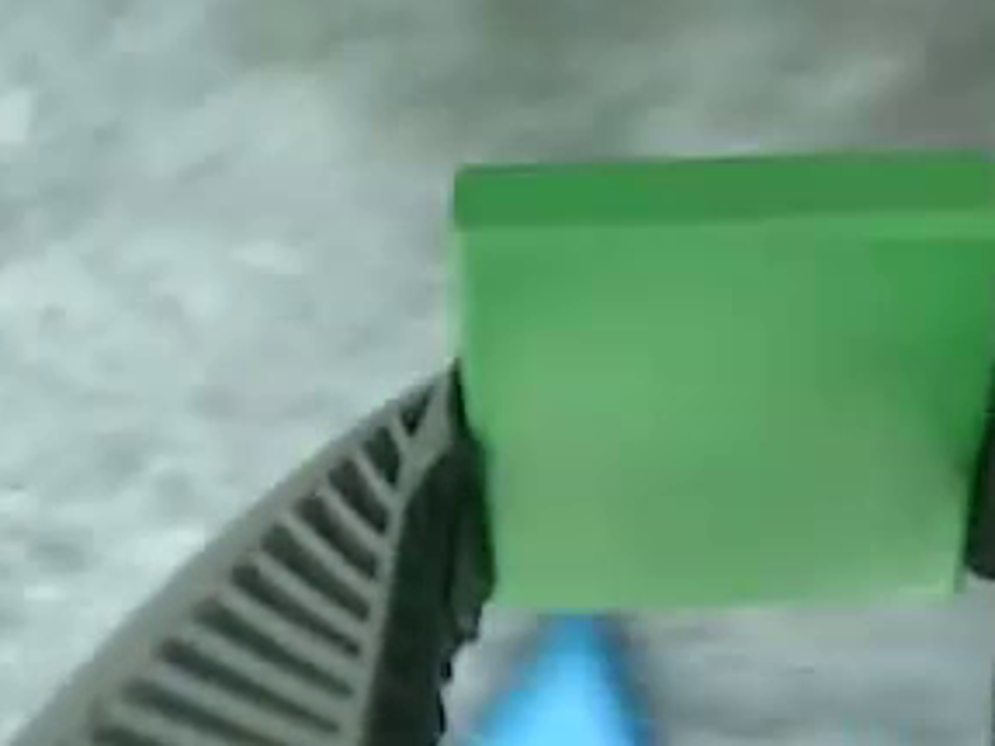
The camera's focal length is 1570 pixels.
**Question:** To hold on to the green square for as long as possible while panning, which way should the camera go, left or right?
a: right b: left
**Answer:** a

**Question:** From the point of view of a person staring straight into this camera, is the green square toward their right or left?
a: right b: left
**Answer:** b

